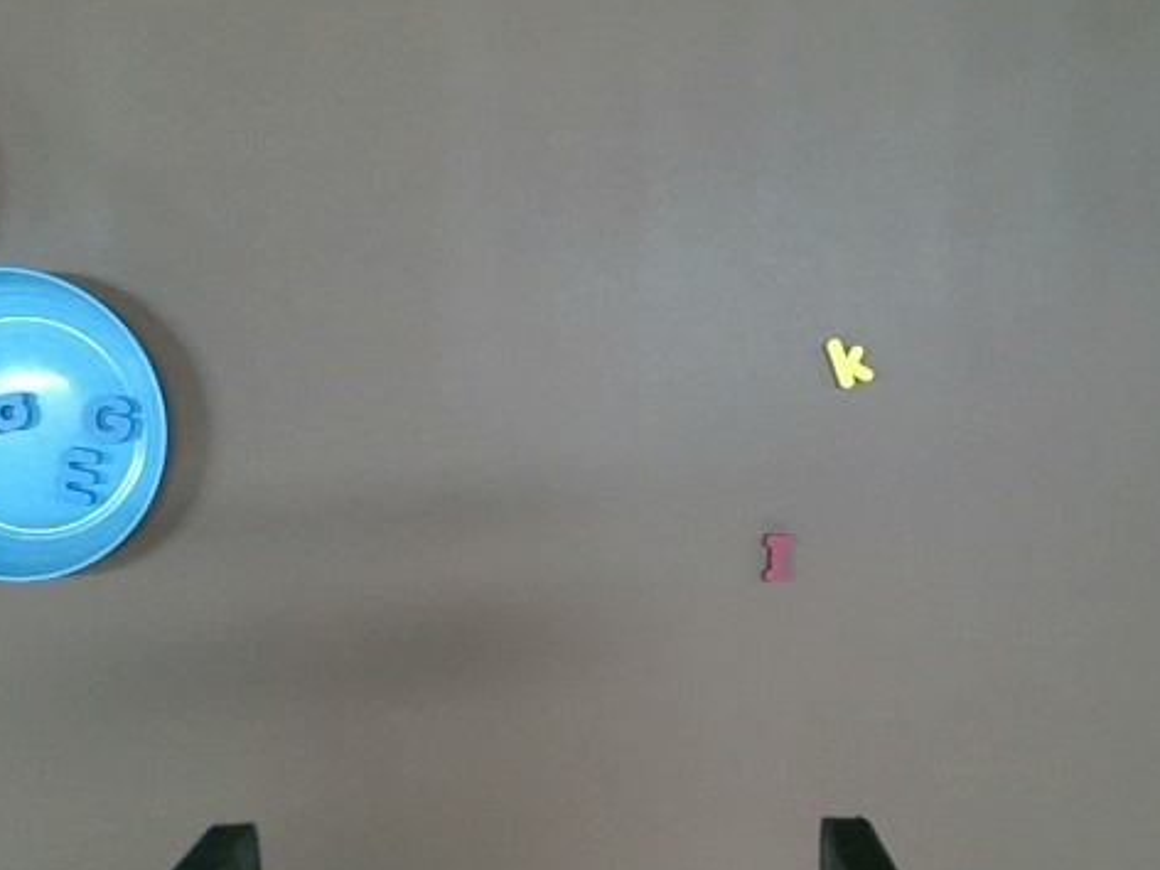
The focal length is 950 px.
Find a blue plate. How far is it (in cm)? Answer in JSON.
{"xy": [6, 399], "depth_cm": 61.0}
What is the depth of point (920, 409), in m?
0.62
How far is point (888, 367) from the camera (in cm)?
62.1
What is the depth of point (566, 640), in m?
0.64
